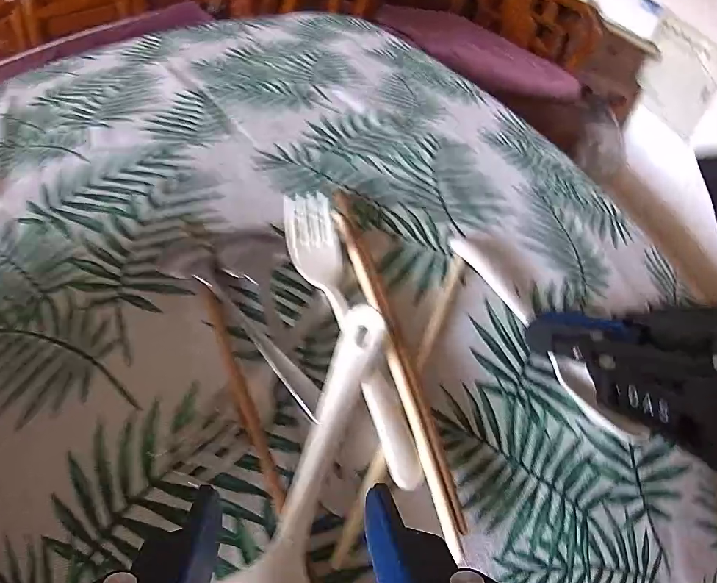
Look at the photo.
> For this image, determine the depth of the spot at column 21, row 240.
Approximately 22.1 centimetres
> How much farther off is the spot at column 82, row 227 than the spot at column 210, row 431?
Approximately 6.3 centimetres
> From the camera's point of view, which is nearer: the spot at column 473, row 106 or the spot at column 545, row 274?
The spot at column 545, row 274
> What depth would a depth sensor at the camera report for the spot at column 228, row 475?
Approximately 15.9 centimetres
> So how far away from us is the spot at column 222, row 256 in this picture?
Approximately 23.4 centimetres
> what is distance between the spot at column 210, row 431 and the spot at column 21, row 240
Approximately 18.0 centimetres
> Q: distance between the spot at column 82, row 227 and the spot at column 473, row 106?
Approximately 38.0 centimetres
